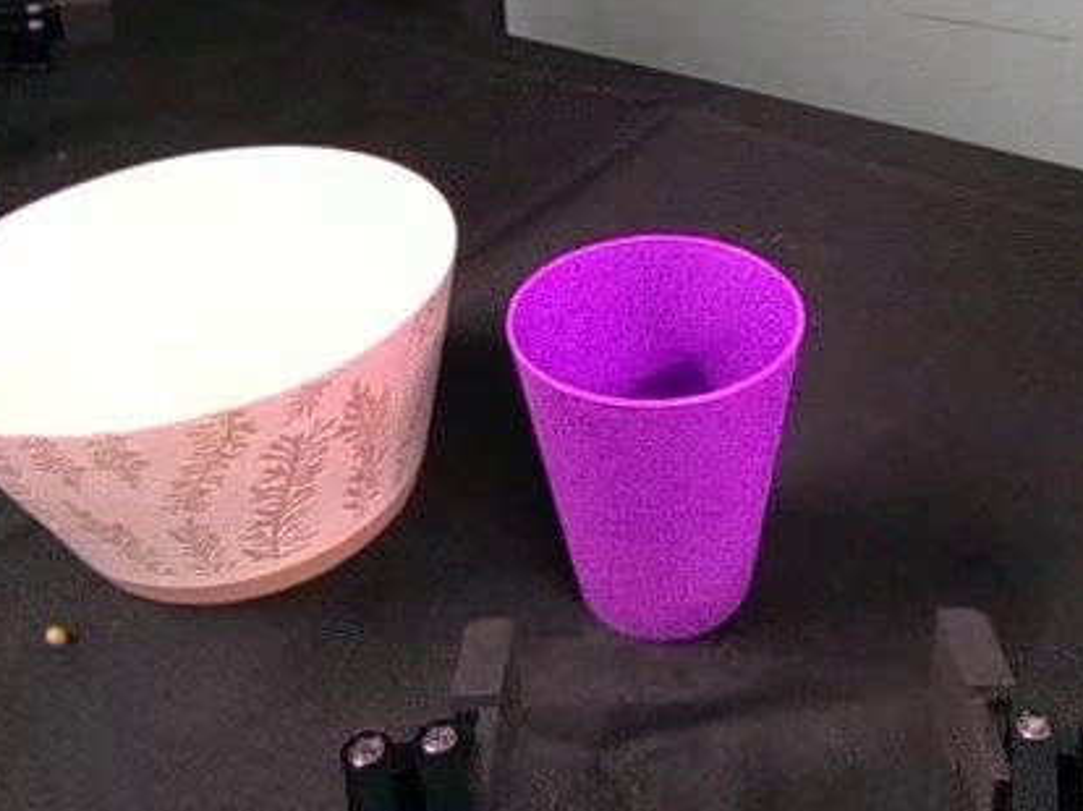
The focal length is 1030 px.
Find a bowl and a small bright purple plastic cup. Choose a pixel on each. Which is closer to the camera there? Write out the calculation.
Bowl: at (181, 351), depth ~ 31.0 cm
Small bright purple plastic cup: at (652, 344), depth ~ 25.8 cm
Depths: 25.8 < 31.0
Closer to the camera: small bright purple plastic cup
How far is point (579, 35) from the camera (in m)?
0.971
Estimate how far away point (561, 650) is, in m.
0.245
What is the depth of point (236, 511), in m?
0.225
